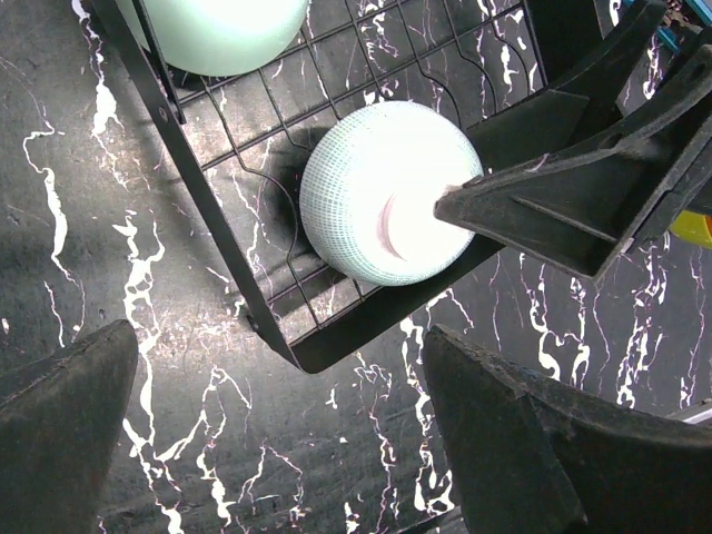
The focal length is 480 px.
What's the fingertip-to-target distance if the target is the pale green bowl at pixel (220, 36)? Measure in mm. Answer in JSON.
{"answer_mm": 168}
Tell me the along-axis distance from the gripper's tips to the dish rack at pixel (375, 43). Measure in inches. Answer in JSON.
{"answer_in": 9.8}
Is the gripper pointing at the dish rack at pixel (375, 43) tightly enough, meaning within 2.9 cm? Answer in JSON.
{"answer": false}
